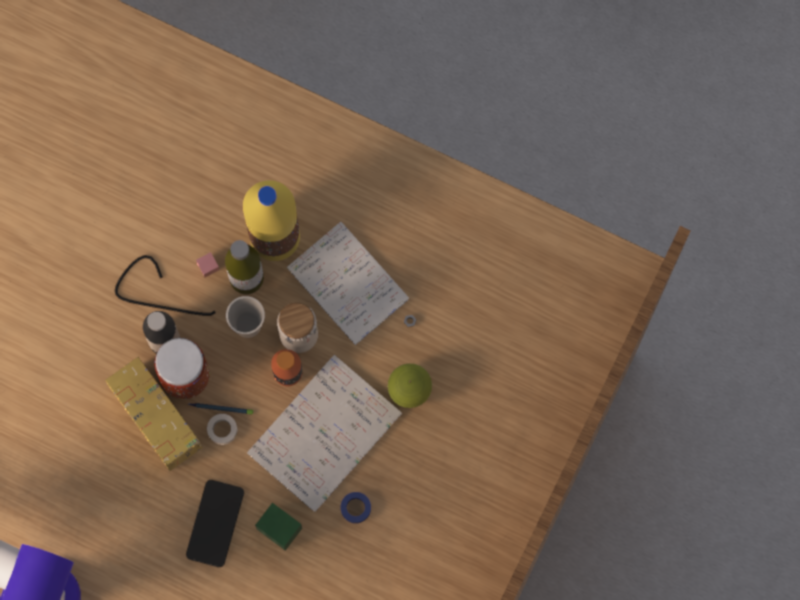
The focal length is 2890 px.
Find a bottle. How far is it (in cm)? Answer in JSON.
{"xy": [271, 220], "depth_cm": 479.8}
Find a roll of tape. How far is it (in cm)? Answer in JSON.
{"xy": [363, 514], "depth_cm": 493.9}
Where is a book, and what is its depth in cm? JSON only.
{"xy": [324, 433], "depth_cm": 497.4}
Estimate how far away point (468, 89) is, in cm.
606.1
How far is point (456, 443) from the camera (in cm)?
498.3
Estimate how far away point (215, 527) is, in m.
4.945
